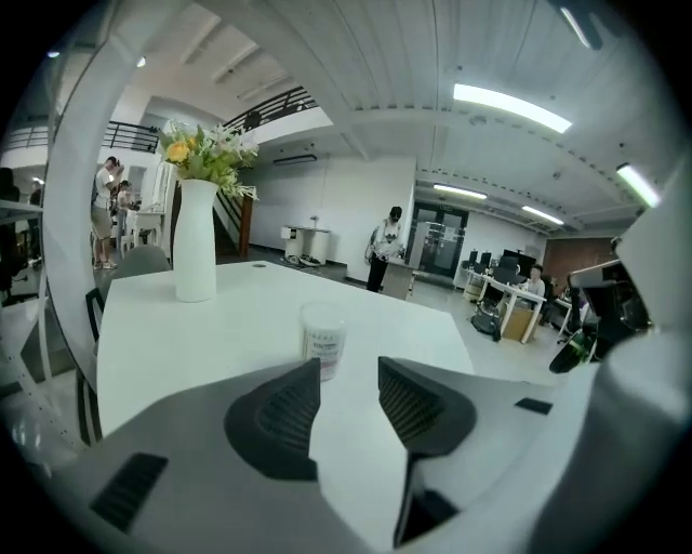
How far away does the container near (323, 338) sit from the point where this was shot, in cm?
Measured from the camera, the container near (323, 338) is 15.6cm away.
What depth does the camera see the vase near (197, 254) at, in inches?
Measured from the camera, the vase near (197, 254) is 9.9in away.
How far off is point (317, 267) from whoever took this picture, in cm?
The z-distance from the camera to point (317, 267) is 311.4cm.
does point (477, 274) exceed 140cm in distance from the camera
Yes
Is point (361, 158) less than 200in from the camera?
Yes
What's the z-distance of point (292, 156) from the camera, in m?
Looking through the camera, point (292, 156) is about 3.294m away.
